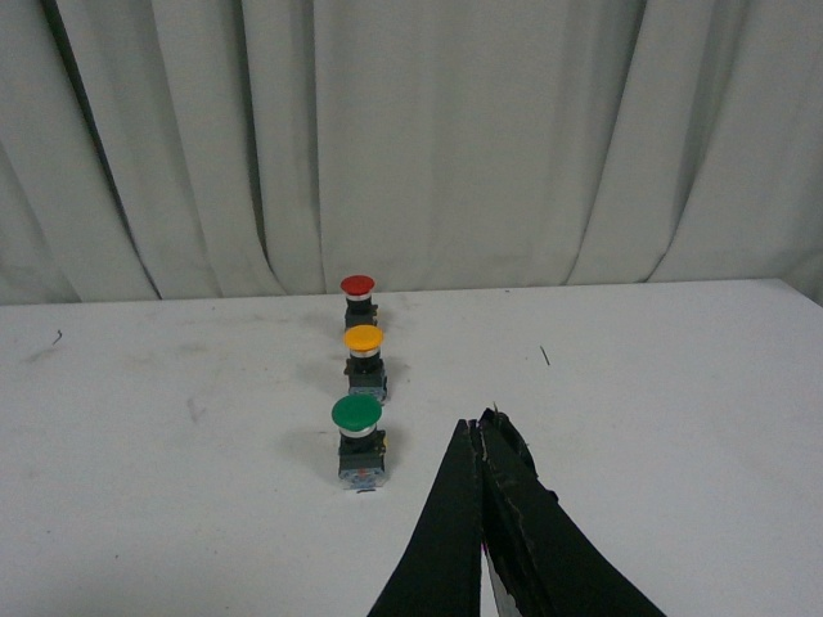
### Looking at the gripper camera image, is the green button at (355,411) wider than 1 centimeter?
Options: Yes | No
Yes

### With the camera as the reference point, is the red button at (355,286) closer or farther than the green button at (355,411)?
Options: farther | closer
farther

### As seen in the frame, should the red button at (355,286) be carried up or down to reach the green button at (355,411)?
Options: up | down
down

### The red button at (355,286) needs to end up where the yellow button at (361,339) is; how far left/right, up/down and forward/back should it go by the camera's axes?
Options: 1.7 centimeters to the right, 5.6 centimeters down, 9.6 centimeters back | 1.7 centimeters to the right, 5.6 centimeters up, 9.6 centimeters back
1.7 centimeters to the right, 5.6 centimeters down, 9.6 centimeters back

